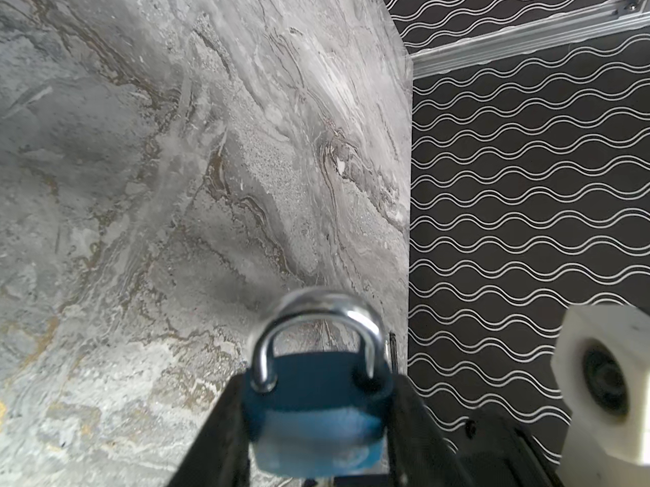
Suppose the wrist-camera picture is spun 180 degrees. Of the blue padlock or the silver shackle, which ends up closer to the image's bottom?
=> The silver shackle.
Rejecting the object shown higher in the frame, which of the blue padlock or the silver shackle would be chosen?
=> The blue padlock.
